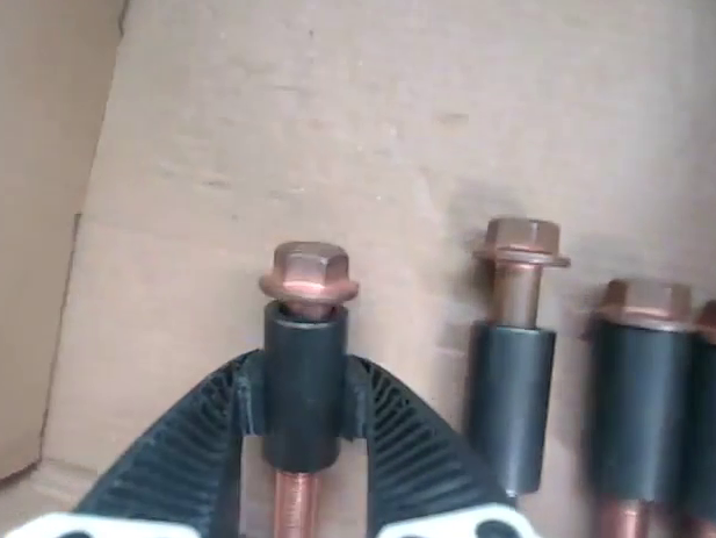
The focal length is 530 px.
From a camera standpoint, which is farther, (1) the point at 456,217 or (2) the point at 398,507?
(1) the point at 456,217

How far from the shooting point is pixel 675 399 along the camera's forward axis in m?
0.112

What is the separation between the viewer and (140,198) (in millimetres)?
146

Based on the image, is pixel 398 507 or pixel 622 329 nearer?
pixel 398 507

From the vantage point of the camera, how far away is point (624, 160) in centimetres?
13.2

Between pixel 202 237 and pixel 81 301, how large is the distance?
0.039 metres

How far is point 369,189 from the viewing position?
0.139m

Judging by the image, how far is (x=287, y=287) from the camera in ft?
0.351

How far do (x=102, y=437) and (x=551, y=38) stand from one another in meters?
0.159

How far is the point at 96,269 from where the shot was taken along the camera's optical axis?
0.147 m

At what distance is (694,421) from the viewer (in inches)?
4.50

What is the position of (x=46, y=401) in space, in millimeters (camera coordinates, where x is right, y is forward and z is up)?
(-88, 149, -37)

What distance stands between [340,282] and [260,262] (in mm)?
39

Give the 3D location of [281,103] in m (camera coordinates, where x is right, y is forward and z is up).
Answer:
(-0.021, 0.142, 0.044)

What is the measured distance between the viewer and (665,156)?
0.131 metres

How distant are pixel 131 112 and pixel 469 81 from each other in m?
0.092

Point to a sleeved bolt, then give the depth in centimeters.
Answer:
[309, 275], 10.6 centimeters

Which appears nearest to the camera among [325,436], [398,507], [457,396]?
[398,507]
